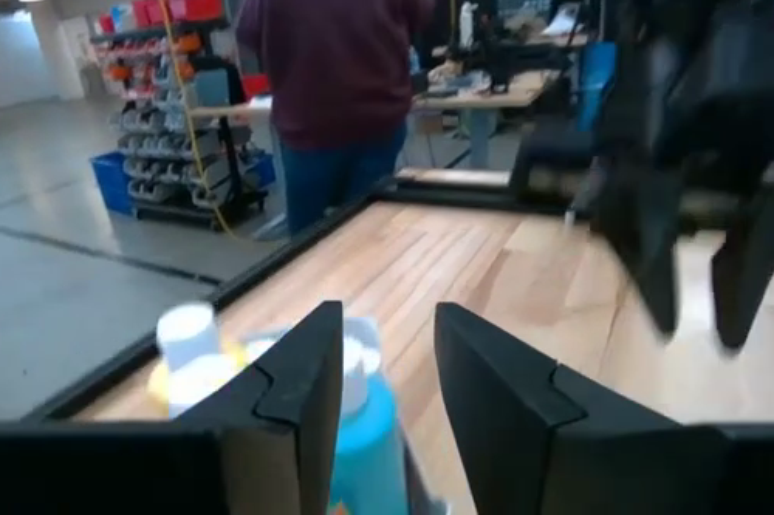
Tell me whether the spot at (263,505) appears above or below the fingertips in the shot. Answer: The spot at (263,505) appears below the fingertips in the shot.
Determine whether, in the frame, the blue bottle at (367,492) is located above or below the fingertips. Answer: In the frame, the blue bottle at (367,492) is below the fingertips.
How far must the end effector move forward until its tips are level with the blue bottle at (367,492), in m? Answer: Counting only the direction the gripper points, the blue bottle at (367,492) is ahead of the jaw tips by 0.057 metres.
